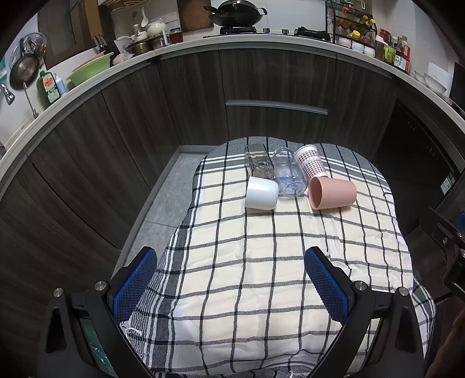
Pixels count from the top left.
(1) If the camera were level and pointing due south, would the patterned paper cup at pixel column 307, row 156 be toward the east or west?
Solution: West.
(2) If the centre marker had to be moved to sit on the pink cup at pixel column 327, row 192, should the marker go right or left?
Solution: Right.
